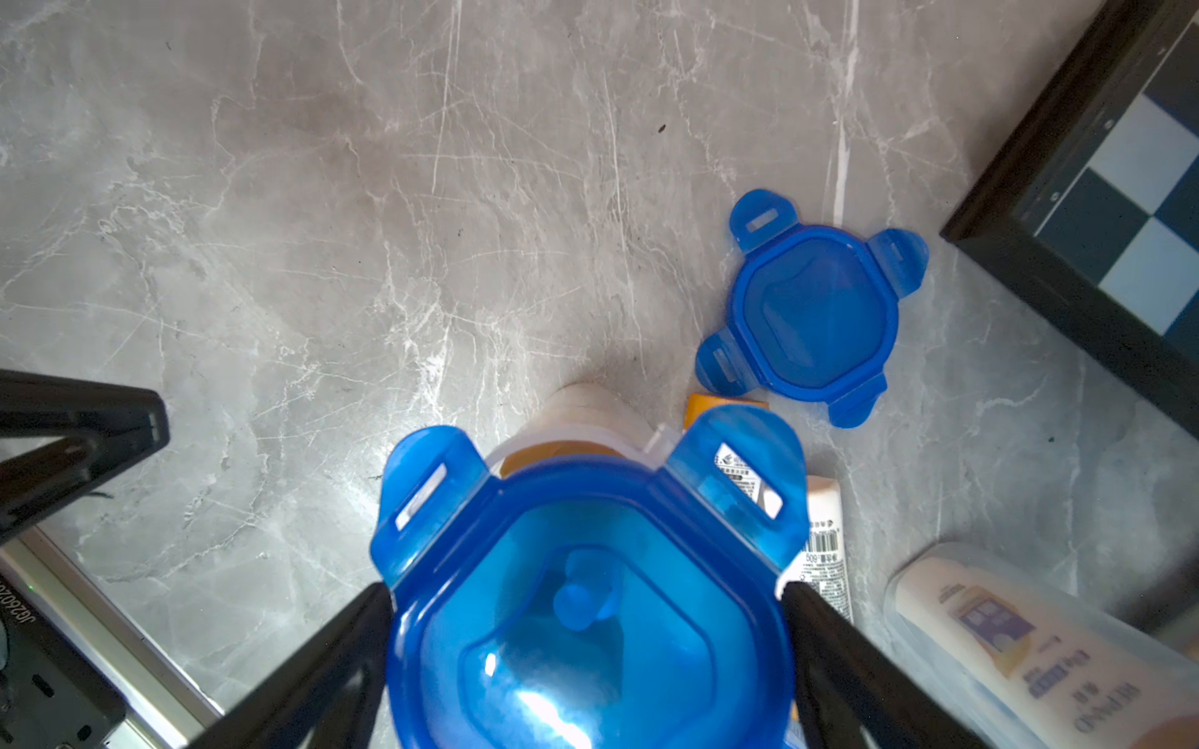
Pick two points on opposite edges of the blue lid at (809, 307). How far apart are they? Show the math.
Physical size: about 8.4 cm
Endpoints: (784, 394), (832, 228)
Size in the image = sqrt((832 - 784)^2 + (394 - 228)^2) = 173 px
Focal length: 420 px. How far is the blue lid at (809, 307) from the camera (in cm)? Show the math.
Distance = focal length * physical size / size in the image = 420 * 8.4 / 173 = 20.4 cm
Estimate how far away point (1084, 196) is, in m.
0.185
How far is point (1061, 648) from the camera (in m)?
0.161
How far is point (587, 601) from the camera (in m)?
0.082
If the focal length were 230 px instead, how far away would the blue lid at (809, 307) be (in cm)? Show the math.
Distance = focal length * physical size / size in the image = 230 * 8.4 / 173 = 11.2 cm
